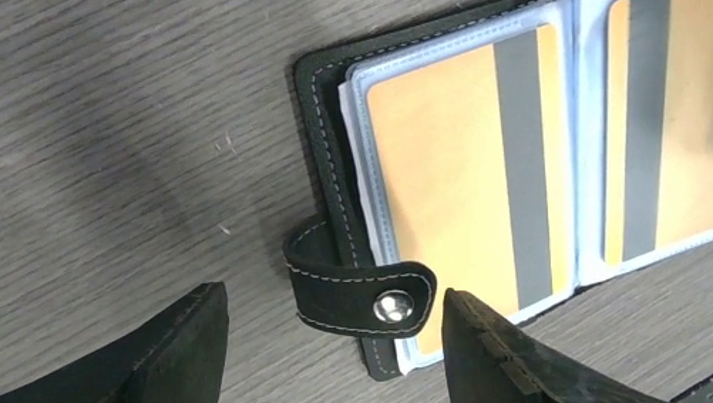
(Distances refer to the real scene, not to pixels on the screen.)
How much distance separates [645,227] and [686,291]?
0.194 ft

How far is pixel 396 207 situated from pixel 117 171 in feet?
0.23

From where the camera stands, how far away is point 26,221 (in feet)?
0.45

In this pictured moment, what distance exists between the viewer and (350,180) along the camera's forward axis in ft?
0.50

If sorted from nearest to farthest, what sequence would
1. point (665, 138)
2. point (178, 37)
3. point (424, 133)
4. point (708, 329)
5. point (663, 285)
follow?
point (178, 37), point (424, 133), point (665, 138), point (663, 285), point (708, 329)

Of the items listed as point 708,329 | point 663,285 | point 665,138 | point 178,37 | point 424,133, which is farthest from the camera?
point 708,329

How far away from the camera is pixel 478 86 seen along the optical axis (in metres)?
0.15

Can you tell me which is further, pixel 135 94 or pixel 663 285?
pixel 663 285

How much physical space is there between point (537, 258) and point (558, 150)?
0.03 m

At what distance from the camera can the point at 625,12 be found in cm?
16.2

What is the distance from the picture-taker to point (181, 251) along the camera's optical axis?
15.3 centimetres

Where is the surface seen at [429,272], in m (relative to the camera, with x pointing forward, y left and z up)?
(0.147, -0.017, -0.017)

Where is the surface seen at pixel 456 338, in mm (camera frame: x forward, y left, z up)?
(127, -21, -28)

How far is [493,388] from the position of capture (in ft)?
0.32

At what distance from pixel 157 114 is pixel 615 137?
4.97 inches

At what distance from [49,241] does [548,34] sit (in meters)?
0.13

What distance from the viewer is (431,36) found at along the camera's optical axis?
15.1 cm

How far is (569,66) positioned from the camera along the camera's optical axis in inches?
6.43

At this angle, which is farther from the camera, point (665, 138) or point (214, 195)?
point (665, 138)

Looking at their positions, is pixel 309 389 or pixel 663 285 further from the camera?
pixel 663 285

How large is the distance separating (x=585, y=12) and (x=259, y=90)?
0.09 m

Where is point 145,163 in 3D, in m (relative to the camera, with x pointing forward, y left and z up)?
(0.142, 0.049, 0.009)

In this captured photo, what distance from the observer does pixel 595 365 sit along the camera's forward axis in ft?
0.77
